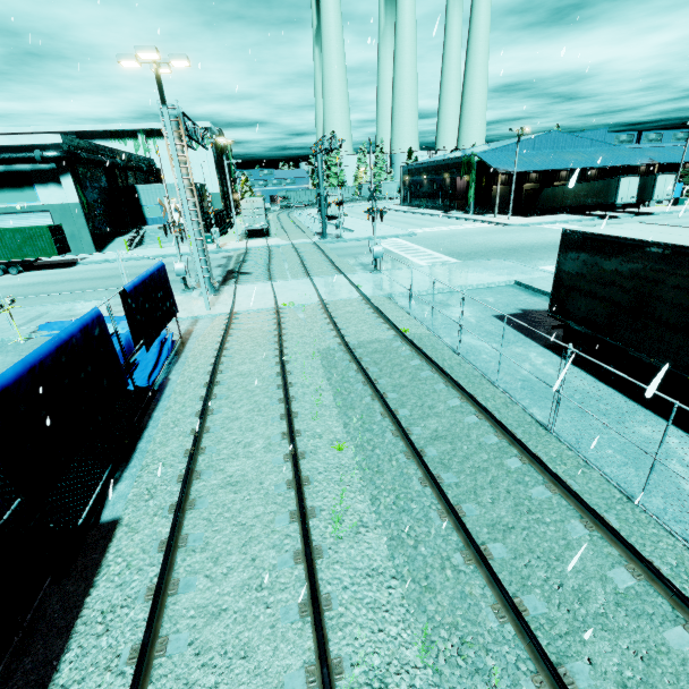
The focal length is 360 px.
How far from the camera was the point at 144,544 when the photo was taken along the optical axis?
5.93m

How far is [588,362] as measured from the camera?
36.0 feet

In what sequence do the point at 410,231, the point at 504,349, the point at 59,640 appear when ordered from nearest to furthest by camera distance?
the point at 59,640, the point at 504,349, the point at 410,231

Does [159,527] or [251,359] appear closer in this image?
[159,527]

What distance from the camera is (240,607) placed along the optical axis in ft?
16.2

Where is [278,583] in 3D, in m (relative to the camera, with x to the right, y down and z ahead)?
(-0.95, 3.42, 5.22)

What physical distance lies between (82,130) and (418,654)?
2998 inches

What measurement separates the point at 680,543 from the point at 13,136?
47855 millimetres

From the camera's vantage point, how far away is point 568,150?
51939mm

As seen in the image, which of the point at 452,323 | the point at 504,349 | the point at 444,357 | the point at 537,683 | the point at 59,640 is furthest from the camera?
the point at 452,323

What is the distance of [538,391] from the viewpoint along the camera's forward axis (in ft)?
32.0

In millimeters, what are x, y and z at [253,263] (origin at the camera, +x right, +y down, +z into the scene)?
(-7167, -6399, 28526)

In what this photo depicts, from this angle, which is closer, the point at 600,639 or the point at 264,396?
the point at 600,639

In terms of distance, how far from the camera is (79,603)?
207 inches

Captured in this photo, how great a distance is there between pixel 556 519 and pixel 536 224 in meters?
42.2

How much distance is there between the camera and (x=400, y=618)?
4.80 meters

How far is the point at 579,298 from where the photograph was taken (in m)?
10.9

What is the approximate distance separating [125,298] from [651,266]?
526 inches

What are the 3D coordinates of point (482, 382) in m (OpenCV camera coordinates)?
(3.83, 1.05, 10.08)

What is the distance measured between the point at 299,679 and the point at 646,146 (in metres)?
85.9

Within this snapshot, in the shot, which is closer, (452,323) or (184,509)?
(184,509)

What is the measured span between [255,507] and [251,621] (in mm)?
1895

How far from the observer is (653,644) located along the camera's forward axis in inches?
170
